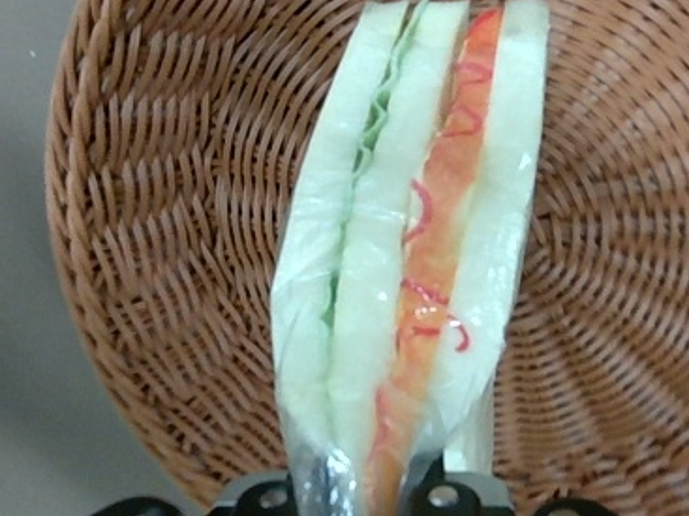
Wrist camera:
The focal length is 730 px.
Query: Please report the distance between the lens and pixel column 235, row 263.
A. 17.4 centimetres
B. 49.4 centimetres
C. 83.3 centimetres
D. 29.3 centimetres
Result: D
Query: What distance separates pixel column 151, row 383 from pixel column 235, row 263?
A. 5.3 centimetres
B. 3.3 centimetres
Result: A
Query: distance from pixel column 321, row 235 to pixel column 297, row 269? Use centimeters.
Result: 0.8 centimetres
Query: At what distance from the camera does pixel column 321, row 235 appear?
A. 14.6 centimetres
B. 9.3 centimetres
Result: A
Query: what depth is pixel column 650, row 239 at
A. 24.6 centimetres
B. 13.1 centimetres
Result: A
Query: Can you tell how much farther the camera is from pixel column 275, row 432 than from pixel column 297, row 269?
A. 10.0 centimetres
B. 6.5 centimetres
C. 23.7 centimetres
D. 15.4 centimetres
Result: D
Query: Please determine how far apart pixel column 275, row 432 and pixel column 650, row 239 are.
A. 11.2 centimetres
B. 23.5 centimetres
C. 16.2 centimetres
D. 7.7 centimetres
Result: C
